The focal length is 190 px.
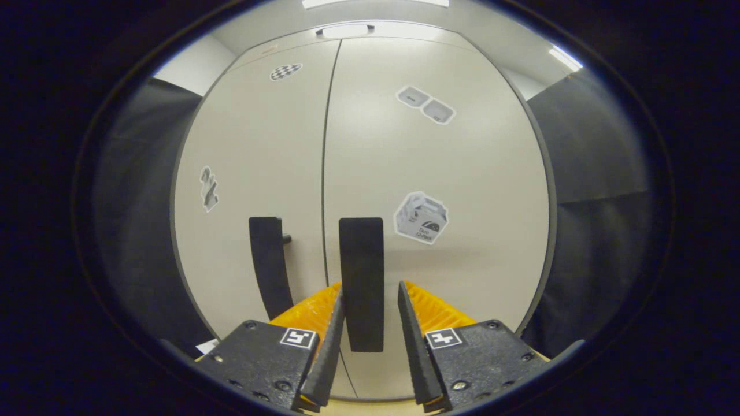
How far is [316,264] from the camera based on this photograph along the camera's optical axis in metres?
0.162

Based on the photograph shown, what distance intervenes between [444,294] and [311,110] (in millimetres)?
258

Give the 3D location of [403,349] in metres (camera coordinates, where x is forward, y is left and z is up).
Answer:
(0.156, -0.037, -0.181)

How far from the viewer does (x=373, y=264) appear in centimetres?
11.8

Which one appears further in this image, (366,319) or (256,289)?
(256,289)

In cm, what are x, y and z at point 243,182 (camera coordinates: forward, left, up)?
(16.6, 14.0, 3.8)

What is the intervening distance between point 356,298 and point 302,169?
137 millimetres

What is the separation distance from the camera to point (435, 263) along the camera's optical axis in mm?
157

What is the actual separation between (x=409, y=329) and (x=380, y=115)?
19.9cm

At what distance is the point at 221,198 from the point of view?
16.5 centimetres

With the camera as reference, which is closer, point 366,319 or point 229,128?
point 366,319

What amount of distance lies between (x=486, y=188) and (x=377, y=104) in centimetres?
14.6

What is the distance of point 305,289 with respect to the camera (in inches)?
6.40

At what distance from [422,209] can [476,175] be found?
68 mm

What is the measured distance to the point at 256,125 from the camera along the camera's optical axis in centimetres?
16.7

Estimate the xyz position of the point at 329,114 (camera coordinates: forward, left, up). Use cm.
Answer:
(16.4, 4.3, 11.5)

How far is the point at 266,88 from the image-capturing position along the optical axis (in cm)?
17.0

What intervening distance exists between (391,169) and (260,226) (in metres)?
0.121

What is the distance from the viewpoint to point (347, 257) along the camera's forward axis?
0.118 m

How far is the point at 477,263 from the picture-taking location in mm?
155
